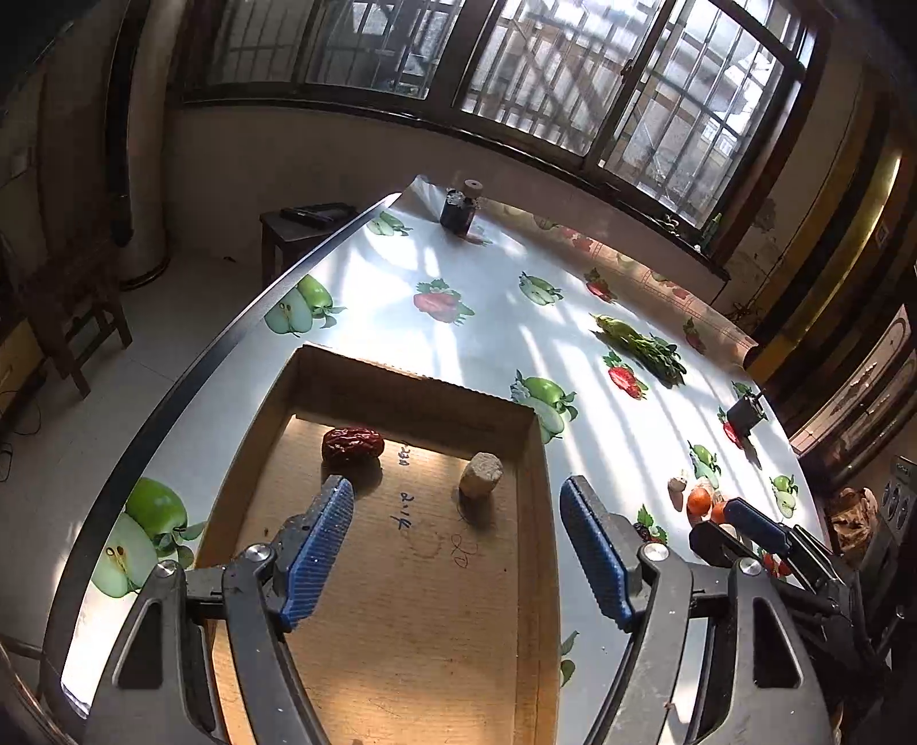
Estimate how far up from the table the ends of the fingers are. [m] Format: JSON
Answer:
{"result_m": 0.119}
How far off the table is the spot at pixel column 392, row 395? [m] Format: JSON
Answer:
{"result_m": 0.018}
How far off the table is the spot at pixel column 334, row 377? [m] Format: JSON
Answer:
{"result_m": 0.020}
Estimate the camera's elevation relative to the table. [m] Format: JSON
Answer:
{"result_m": 0.233}
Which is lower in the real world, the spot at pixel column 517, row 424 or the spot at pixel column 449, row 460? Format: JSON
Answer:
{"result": "spot at pixel column 449, row 460"}
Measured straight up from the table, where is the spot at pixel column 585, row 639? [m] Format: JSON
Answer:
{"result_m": 0.000}
